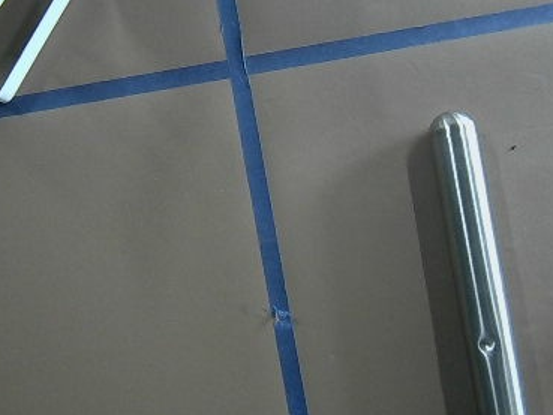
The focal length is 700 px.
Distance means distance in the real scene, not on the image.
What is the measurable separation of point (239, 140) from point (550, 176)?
16.6 cm

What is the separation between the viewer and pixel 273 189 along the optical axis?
0.367 m

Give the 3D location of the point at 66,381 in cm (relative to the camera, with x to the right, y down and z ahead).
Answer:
(-11.0, 9.1, 36.9)

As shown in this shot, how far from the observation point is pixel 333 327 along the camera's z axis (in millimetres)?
366

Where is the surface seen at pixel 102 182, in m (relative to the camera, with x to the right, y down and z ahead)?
(-0.091, -0.013, 0.369)

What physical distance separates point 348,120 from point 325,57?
0.035m

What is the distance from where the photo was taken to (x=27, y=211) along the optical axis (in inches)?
14.54

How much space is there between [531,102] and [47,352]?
286 mm

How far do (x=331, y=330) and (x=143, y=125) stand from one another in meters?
0.147

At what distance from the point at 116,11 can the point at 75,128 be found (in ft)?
0.213

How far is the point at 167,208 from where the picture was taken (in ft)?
1.208

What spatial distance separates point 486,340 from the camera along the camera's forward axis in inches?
13.69

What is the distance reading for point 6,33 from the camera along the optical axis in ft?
1.204

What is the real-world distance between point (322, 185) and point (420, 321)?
0.290 ft

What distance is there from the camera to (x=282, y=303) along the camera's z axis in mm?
367

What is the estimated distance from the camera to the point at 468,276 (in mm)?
350

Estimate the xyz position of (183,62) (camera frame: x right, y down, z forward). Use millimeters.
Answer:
(-49, -76, 368)

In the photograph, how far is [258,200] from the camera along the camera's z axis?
0.367 metres
